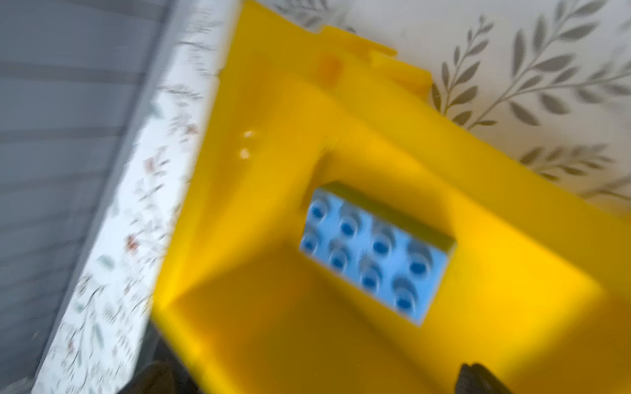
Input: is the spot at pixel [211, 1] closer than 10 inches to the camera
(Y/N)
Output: Y
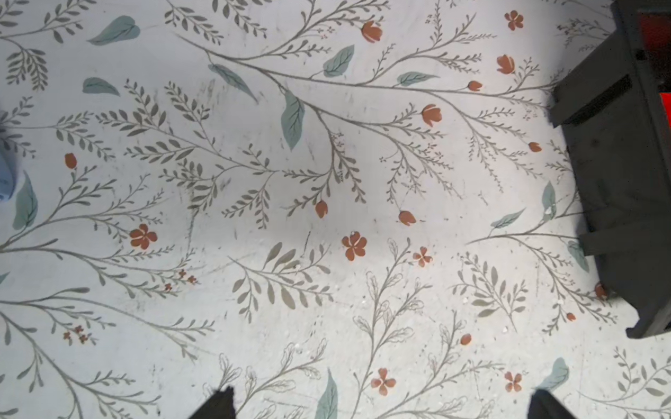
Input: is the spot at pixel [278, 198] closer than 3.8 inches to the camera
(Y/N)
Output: N
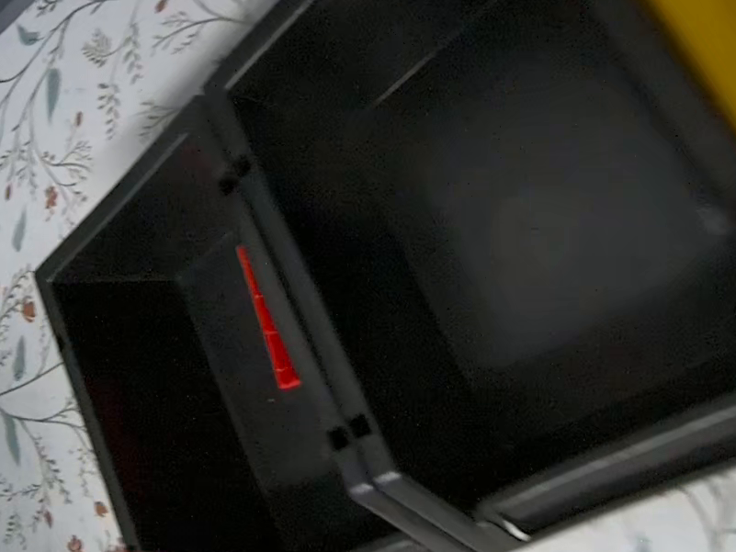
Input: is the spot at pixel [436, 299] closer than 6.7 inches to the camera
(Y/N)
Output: N
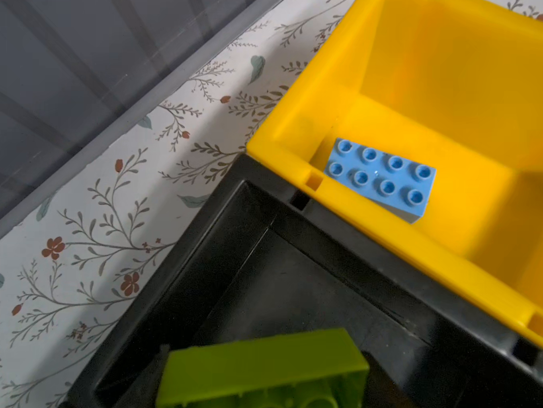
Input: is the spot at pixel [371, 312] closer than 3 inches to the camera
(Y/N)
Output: N
